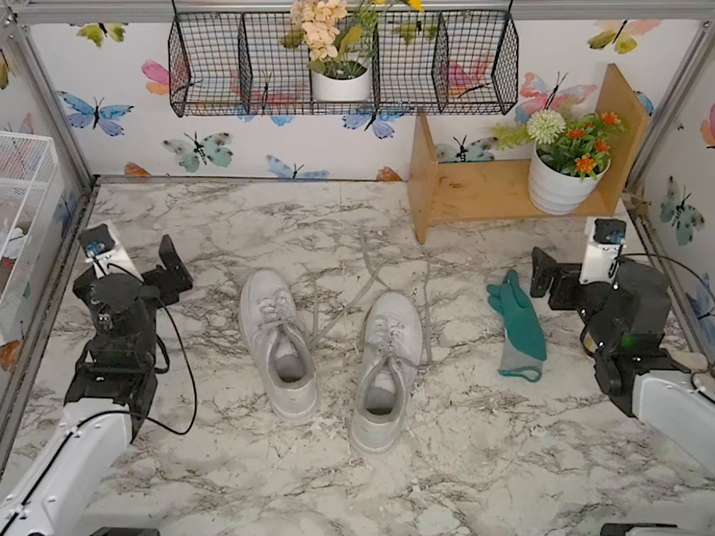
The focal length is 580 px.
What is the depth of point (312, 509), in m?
0.822
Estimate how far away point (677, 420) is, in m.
0.570
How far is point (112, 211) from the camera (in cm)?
118.2
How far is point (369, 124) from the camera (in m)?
1.158
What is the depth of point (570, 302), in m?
0.805
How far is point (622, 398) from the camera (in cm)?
66.0
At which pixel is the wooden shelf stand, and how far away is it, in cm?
(443, 192), 113.0 cm
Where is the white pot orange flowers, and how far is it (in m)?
(569, 155), 0.999 m
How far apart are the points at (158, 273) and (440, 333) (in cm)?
50.6
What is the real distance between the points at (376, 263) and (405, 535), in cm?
47.2
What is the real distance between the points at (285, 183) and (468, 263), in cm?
42.9
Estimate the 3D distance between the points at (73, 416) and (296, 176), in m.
0.781
